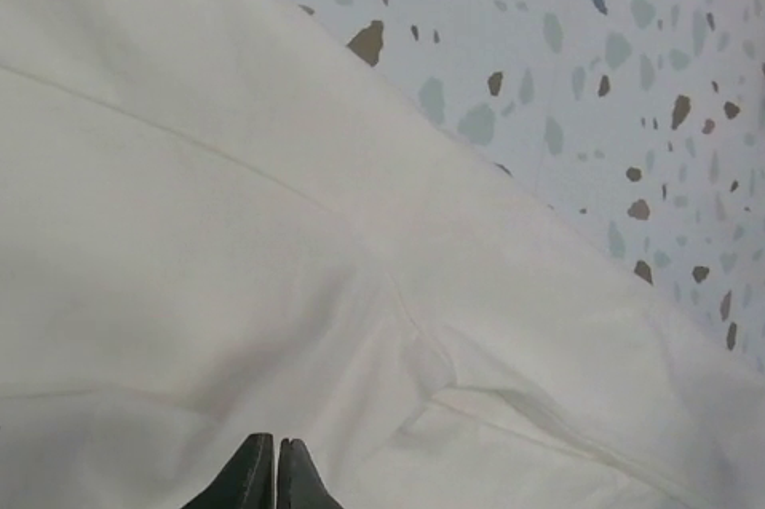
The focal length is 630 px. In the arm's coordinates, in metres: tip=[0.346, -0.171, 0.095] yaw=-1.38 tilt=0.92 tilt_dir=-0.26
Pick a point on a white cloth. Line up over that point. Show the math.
White cloth: pixel (120, 227)
Going straight down, the gripper lands at: (167, 408)
Offset right in the image: about -0.017 m
Offset up in the image: about 0.061 m
Image right, in the arm's axes = (cos(yaw), sin(yaw)) = (cos(-1.38), sin(-1.38)) = (0.190, -0.982)
Image up, in the arm's axes = (-sin(yaw), cos(yaw)) = (0.982, 0.190)
Move = offset right * image right + offset up * image up = -0.017 * (0.190, -0.982) + 0.061 * (0.982, 0.190) = (0.057, 0.028) m
Target = tip + move = (0.346, -0.171) + (0.057, 0.028) = (0.403, -0.143) m
Length of the move = sqrt(0.057^2 + 0.028^2) = 0.064 m
Lined up already (within 0.02 m)? 0.064 >= 0.02, so no
